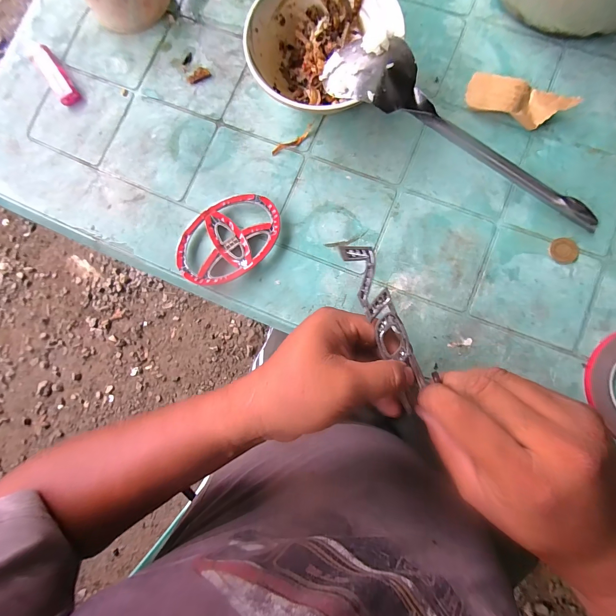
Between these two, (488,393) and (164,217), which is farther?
(164,217)

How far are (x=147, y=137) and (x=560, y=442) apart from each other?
449mm

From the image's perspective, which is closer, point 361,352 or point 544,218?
point 361,352

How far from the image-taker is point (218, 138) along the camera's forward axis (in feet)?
1.083

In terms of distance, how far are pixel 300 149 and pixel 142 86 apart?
20.4cm

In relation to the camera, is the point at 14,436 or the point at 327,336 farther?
the point at 14,436

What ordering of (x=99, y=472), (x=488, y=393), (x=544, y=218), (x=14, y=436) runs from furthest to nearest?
(x=14, y=436) > (x=544, y=218) > (x=99, y=472) > (x=488, y=393)

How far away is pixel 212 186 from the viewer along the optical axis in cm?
32.6

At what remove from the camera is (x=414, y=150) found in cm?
31.7

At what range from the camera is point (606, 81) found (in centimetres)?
30.3

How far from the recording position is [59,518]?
217 mm

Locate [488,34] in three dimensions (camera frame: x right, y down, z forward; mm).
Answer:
(198, -300, 323)

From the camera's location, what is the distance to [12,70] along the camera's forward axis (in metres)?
0.355

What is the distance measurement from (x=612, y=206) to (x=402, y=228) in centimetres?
20.6

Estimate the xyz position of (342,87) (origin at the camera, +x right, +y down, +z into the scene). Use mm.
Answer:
(33, -206, 273)

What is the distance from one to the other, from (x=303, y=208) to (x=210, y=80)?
7.53 inches

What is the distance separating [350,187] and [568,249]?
22.6 cm

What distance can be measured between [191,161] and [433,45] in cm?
29.7

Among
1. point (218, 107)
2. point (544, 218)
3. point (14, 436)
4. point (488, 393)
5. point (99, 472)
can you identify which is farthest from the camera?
point (14, 436)

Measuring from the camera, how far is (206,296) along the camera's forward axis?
315 millimetres

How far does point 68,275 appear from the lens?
3.574 feet

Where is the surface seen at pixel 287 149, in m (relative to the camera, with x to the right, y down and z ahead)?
(-0.023, -0.175, 0.324)

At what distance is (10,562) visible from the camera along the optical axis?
17.7cm
